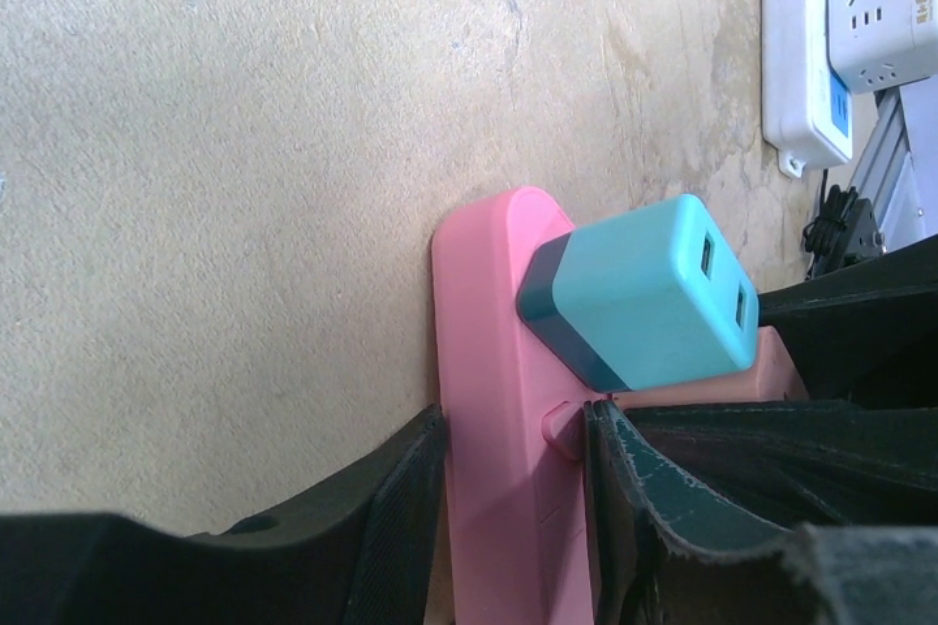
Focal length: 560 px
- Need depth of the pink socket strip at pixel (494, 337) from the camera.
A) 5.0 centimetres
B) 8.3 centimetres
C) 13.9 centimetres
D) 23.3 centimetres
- C
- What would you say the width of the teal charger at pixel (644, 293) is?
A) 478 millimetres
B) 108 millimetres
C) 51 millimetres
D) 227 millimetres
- C
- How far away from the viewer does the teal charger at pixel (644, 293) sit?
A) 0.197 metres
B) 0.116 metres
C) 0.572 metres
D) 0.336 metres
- B
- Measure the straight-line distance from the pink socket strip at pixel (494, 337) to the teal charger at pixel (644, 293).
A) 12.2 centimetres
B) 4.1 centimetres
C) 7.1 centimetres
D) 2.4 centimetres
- B
